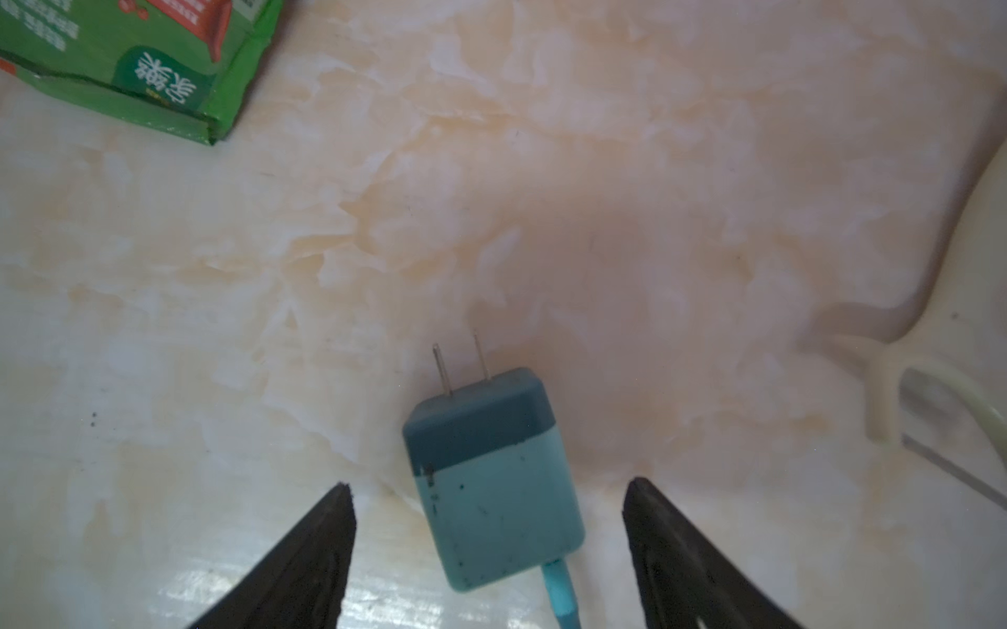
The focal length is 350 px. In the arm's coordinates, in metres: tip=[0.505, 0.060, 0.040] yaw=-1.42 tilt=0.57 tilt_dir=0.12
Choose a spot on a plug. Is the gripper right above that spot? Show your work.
Plug: pixel (490, 478)
Where the gripper would land: (485, 499)
Error right in the picture ≈ 0.002 m
Error up in the picture ≈ 0.006 m
Picture right, in the arm's axes = (cos(yaw), sin(yaw)) = (cos(-1.42), sin(-1.42)) = (0.150, -0.989)
Picture up, in the arm's axes = (-sin(yaw), cos(yaw)) = (0.989, 0.150)
Move = error right × picture right + error up × picture up = 0.002 × (0.150, -0.989) + 0.006 × (0.989, 0.150) = (0.006, -0.001) m
New position = tip + move = (0.505, 0.060) + (0.006, -0.001) = (0.511, 0.059) m
Length of the move = √(0.006² + (-0.001)²) = 0.006 m
Lined up (within 0.02 m)? 0.006 < 0.02, so yes
